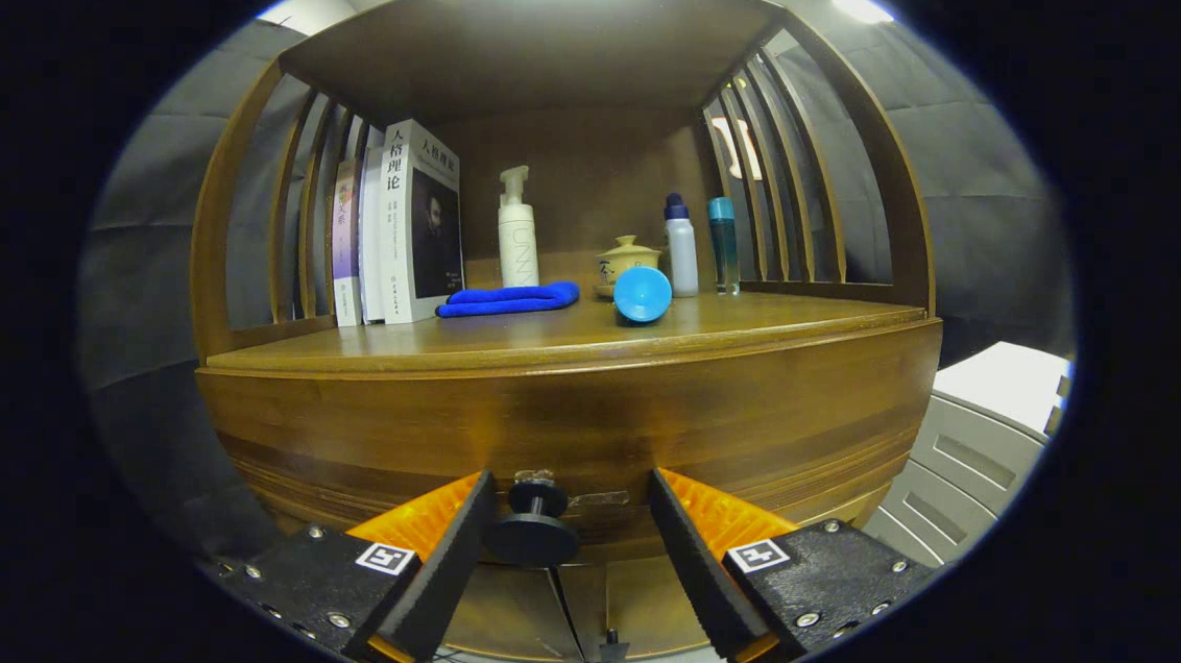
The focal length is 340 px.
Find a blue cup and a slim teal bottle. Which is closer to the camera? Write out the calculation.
Blue cup: at (642, 293), depth ~ 17.7 cm
Slim teal bottle: at (723, 244), depth ~ 38.6 cm
Comparison: 17.7 < 38.6
Closer to the camera: blue cup
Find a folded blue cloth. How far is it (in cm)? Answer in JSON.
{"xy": [510, 299], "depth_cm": 34.6}
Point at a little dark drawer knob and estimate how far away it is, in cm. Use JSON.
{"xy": [533, 525], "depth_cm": 10.7}
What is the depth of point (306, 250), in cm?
28.6
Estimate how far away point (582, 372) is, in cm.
13.3
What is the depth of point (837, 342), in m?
0.129
